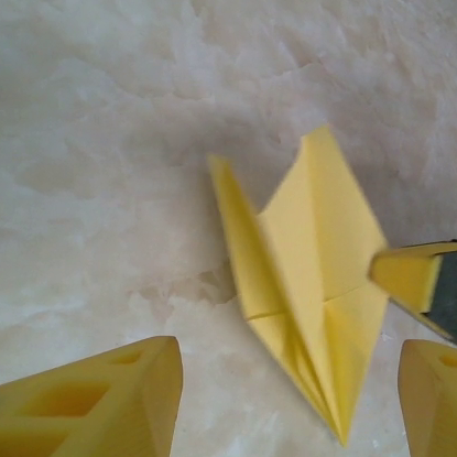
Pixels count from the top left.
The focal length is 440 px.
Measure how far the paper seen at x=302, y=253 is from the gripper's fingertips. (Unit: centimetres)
roughly 14.2 centimeters
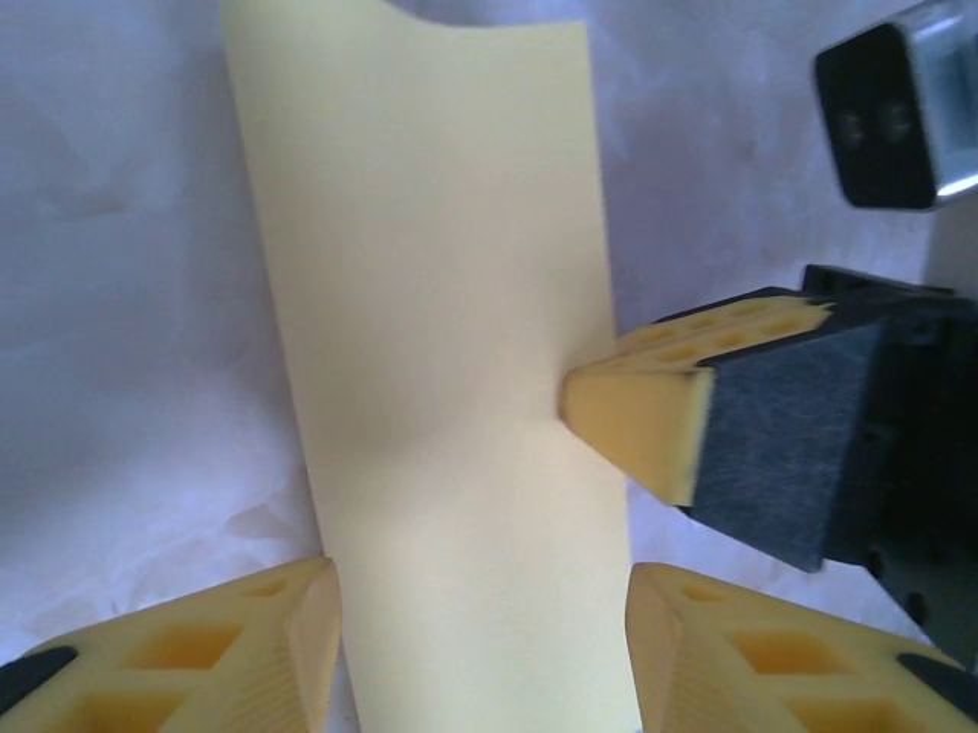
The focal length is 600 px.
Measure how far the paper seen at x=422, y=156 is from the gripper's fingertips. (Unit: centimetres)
roughly 9.8 centimeters
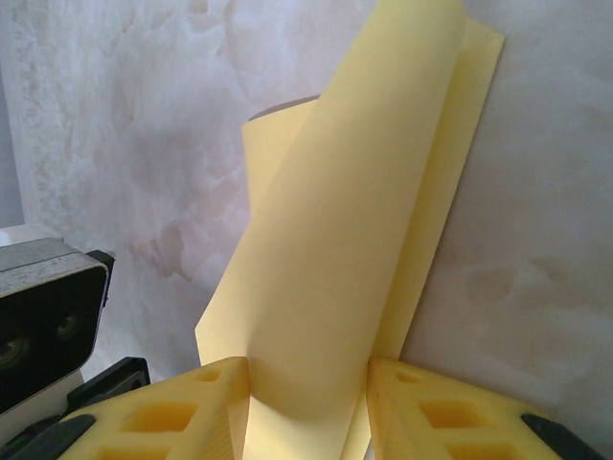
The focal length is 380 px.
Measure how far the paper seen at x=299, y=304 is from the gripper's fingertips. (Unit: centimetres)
roughly 1.8 centimeters
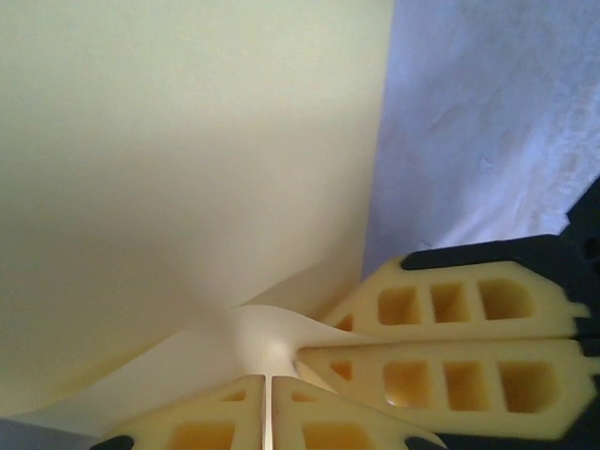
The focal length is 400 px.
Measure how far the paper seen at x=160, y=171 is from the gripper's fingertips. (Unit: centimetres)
roughly 5.7 centimeters
